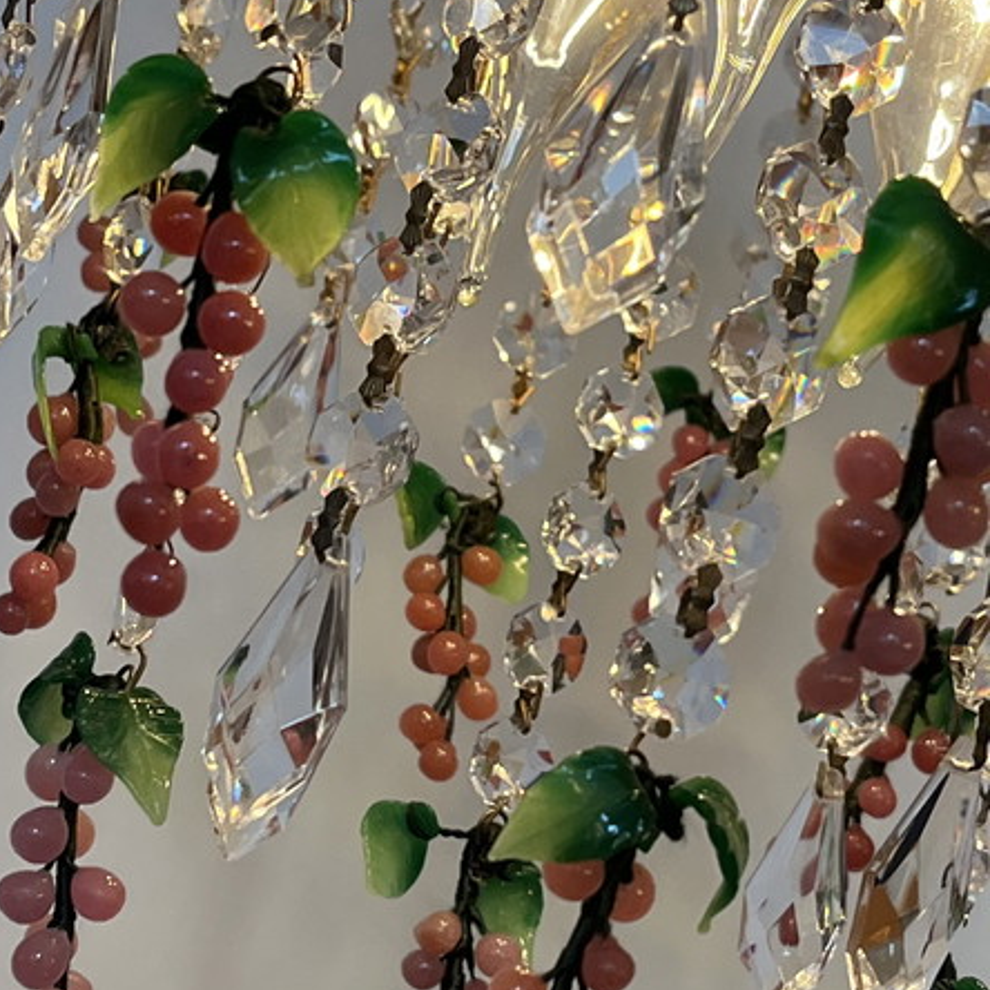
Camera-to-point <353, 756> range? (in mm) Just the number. 857
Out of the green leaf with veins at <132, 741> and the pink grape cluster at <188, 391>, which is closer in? pink grape cluster
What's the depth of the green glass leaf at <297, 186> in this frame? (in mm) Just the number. 531
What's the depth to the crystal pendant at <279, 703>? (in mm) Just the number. 534
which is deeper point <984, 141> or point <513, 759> point <513, 759>
